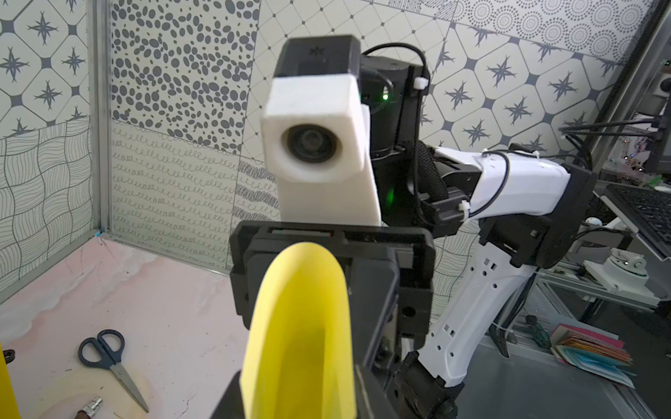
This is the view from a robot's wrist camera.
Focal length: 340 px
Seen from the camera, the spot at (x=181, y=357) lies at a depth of 59 cm.
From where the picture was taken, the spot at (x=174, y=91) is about 72 cm away.
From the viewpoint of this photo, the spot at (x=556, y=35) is 65 cm away.
